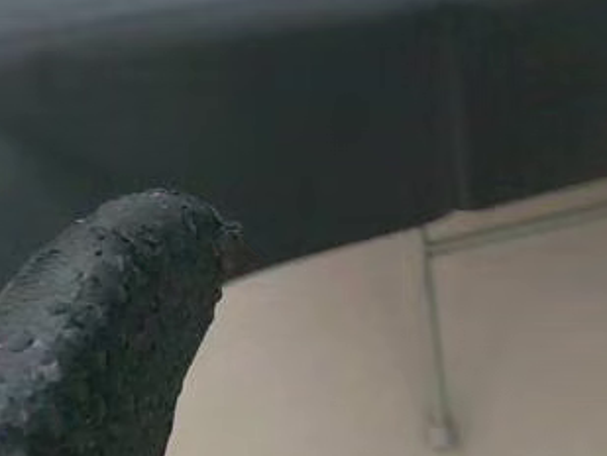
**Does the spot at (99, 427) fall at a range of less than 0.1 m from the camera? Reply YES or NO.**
YES.

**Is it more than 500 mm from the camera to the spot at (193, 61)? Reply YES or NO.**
NO.

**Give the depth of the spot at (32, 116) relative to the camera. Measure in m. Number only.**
0.260

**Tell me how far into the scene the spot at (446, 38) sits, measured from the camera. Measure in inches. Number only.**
10.1

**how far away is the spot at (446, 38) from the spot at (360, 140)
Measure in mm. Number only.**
47

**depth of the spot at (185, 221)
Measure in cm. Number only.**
9.4

